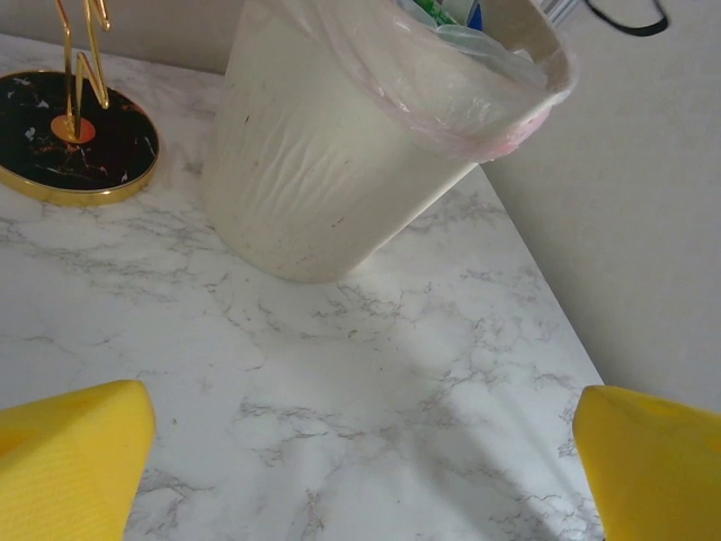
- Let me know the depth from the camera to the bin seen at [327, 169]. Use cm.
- 33.1 centimeters
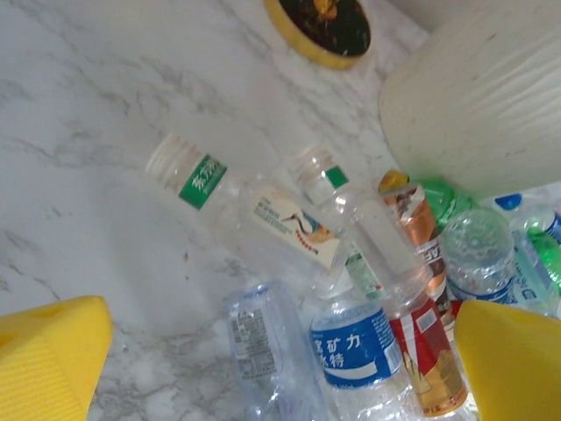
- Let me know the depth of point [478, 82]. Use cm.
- 32.8 centimeters
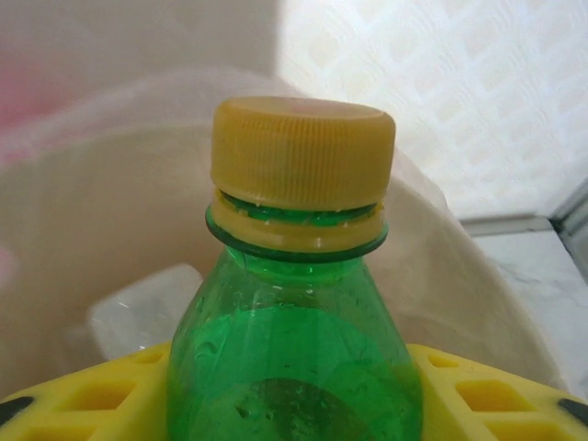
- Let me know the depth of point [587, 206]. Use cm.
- 47.5 centimeters
